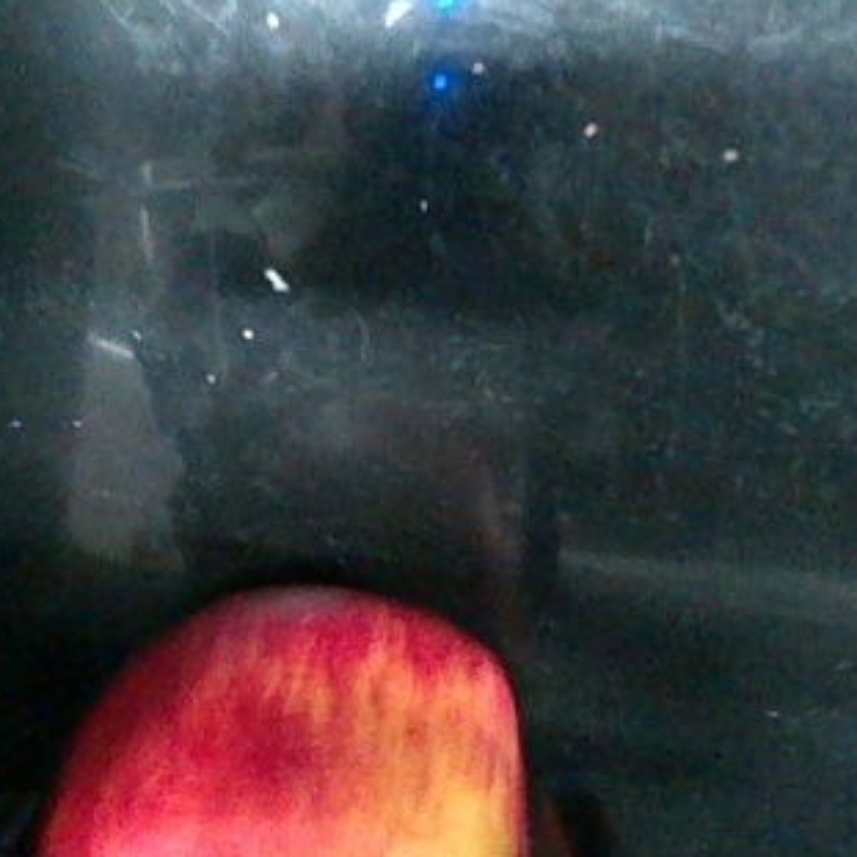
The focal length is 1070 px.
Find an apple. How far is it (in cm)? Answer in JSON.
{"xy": [287, 844], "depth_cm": 12.5}
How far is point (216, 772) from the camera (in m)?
0.131
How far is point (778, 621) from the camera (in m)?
0.172
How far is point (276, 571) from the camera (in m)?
0.176
